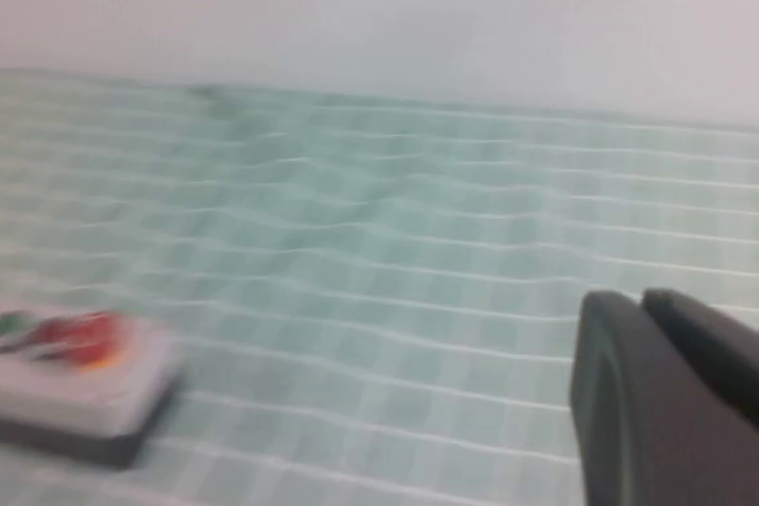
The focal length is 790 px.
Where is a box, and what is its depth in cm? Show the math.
Pixel: (46, 381)
Opposite edges: (36, 448), (56, 307)
Apparent size = sqrt((56 - 36)^2 + (448 - 307)^2) = 142 px
Real size: about 9.2 cm
Depth = focal length * real size / apparent size = 790 * 9.2 / 142 = 51.2 cm
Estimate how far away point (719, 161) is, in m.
0.718
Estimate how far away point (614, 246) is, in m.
0.642
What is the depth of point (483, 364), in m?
0.557
